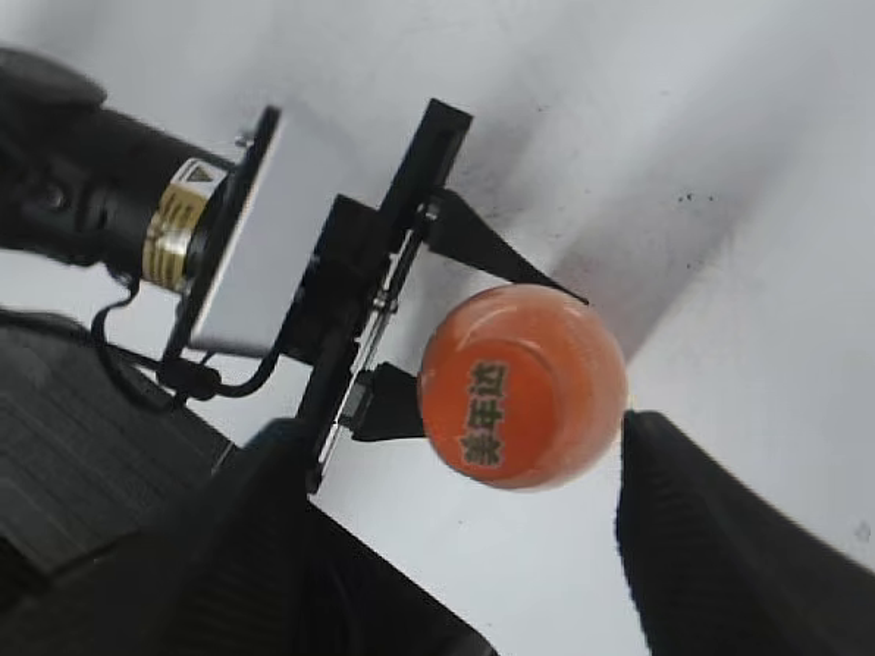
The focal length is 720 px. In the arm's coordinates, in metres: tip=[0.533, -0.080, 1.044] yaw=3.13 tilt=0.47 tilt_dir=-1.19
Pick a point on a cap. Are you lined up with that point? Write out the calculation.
Cap: pixel (513, 391)
Where the gripper would land: (493, 439)
Offset right in the picture: about 0.005 m
Offset up in the picture: about 0.010 m
Picture right, in the arm's axes = (cos(yaw), sin(yaw)) = (cos(3.13), sin(3.13)) = (-1.000, 0.012)
Picture up, in the arm's axes = (-sin(yaw), cos(yaw)) = (-0.012, -1.000)
Move = offset right * picture right + offset up * picture up = 0.005 * (-1.000, 0.012) + 0.010 * (-0.012, -1.000) = (-0.005, -0.010) m
New position = tip + move = (0.533, -0.080) + (-0.005, -0.010) = (0.528, -0.090) m
Distance to move = sqrt((-0.005)^2 + (-0.010)^2) = 0.011 m
Lined up (within 0.02 m)? 0.011 < 0.02, so yes
